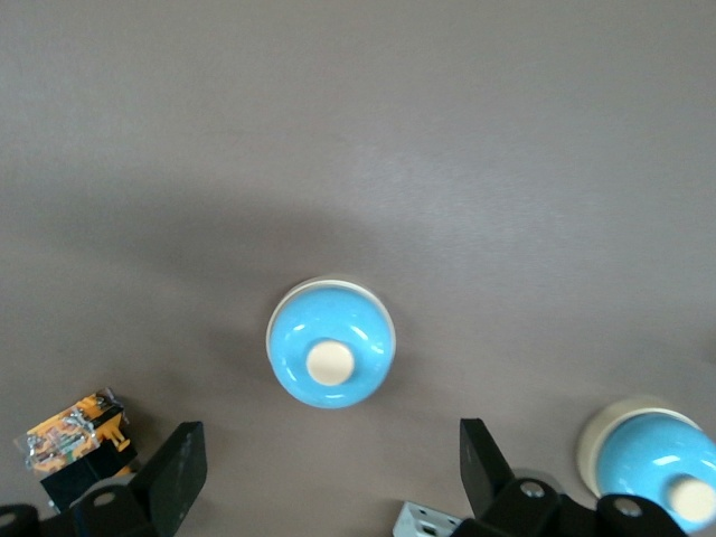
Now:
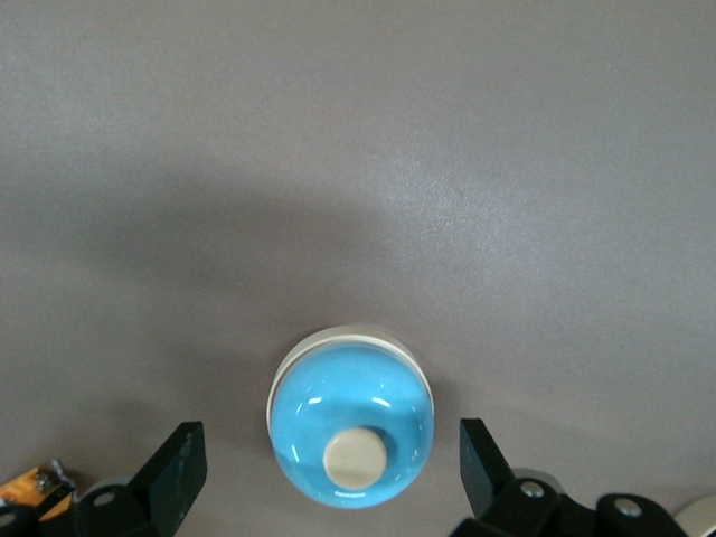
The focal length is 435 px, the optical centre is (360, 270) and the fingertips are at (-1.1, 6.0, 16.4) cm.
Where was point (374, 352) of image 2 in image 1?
[345, 292]
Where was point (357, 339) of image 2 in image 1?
[332, 283]
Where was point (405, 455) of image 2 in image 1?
[369, 363]
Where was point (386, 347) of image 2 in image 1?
[356, 289]
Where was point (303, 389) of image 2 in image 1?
[291, 321]
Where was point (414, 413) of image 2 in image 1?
[376, 335]
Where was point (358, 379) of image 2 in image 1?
[333, 311]
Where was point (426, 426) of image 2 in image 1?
[386, 345]
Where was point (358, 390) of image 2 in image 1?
[332, 318]
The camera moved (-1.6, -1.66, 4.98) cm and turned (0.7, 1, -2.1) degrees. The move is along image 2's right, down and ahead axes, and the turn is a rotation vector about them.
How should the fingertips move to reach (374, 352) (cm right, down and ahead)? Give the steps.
Match in image 1: (345, 292)
Lens distortion: small
With the camera's turn undone = (345, 292) rotated by (-0.7, -1, 2.1) degrees = (336, 297)
Disparity in y = 297 - 352 = -55 px
Pixels from centre = 297 - 270 = 27 px
Depth = (focal length * move down - pixels from centre * move ahead) / disparity = (435 * (-1.66) - 27 * 4.98) / (-55) = (-722.1 - 134.46) / (-55) = -856.56 / (-55) = 15.6 cm
Right of the camera = (x - centre x) * depth / focal length = (374 - 360) * 15.6 / 435 = 0.5 cm
Down from the camera = (y - centre y) * depth / focal length = (352 - 270) * 15.6 / 435 = 2.9 cm
Offset = (right, down, depth) - fingertips = (0.5, 2.9, 15.6) - (-1.1, 6.0, 16.4) = (1.6, -3.1, -0.8) cm
Between the fingers? no
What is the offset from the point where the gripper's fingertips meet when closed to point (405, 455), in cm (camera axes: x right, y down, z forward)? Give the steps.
Match in image 1: (369, 363)
Lens distortion: small
With the camera's turn undone = (369, 363) rotated by (-0.7, -1, 2.1) degrees = (358, 369)
Disparity in y = 369 - 455 = -86 px
Pixels from centre = 369 - 270 = 99 px
Depth = (focal length * move down - pixels from centre * move ahead) / disparity = (435 * (-1.66) - 99 * 4.98) / (-86) = (-722.1 - 493.02) / (-86) = -1215.12 / (-86) = 14.1 cm
Right of the camera = (x - centre x) * depth / focal length = (405 - 360) * 14.1 / 435 = 1.5 cm
Down from the camera = (y - centre y) * depth / focal length = (455 - 270) * 14.1 / 435 = 6.0 cm
Offset = (right, down, depth) - fingertips = (1.5, 6.0, 14.1) - (-1.1, 6.0, 16.4) = (2.6, 0.0, -2.3) cm
Between the fingers? maybe
